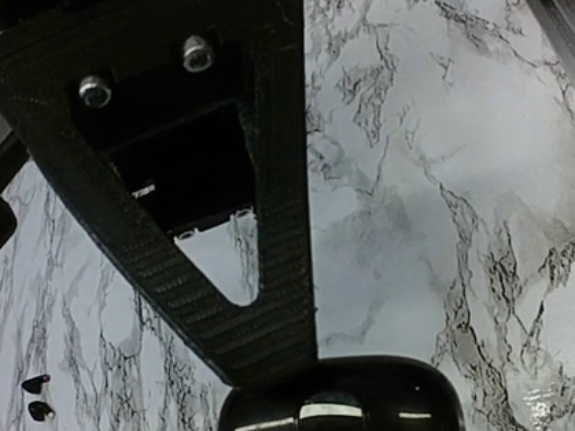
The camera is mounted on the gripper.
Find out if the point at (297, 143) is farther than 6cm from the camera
Yes
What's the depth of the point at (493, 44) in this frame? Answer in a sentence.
The camera is 25cm from the point at (493, 44).
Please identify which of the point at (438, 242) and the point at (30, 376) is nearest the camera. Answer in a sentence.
It's the point at (438, 242).
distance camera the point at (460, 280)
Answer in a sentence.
The camera is 20cm from the point at (460, 280).
